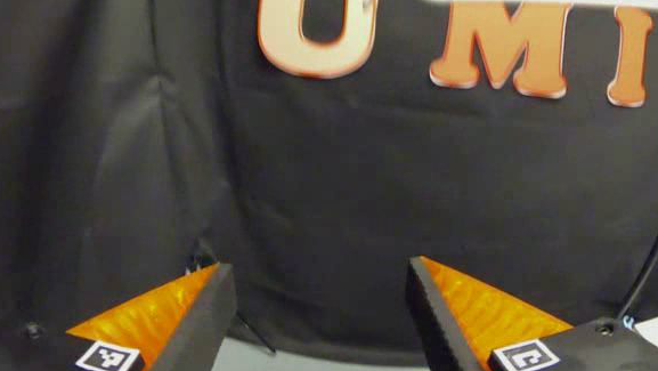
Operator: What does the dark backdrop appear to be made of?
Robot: Black fabric or similar sheeting
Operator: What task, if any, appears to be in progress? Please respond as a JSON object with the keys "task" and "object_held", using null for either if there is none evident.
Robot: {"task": null, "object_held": null}
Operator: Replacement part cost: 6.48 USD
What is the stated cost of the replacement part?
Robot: 6.48 USD
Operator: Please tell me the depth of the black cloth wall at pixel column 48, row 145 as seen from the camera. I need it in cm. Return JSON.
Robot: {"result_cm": 54.2}
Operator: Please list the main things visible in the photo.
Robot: Gripper fingers, square markers, dark backdrop, large letters, cable
